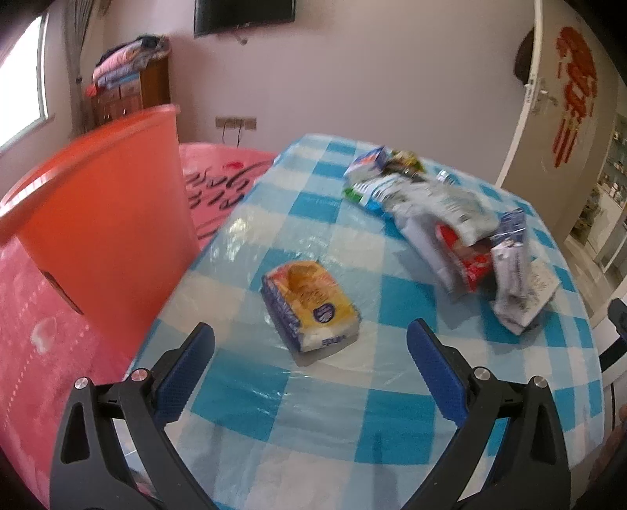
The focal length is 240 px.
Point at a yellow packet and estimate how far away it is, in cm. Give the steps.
Location: (312, 304)
Edges: (278, 324), (341, 289)
Size in pixels = sqrt((341 - 278)**2 + (324 - 289)**2) = 72 px
Physical size ~ 5.5 cm
Depth = focal length * physical size / size in pixels = 240 * 5.5 / 72 = 18.3 cm
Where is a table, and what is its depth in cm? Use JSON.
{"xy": [251, 396], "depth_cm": 13.8}
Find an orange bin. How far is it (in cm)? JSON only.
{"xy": [106, 220], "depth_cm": 11.5}
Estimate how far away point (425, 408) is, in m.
0.134
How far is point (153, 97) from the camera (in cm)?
122.8
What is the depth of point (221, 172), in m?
0.560
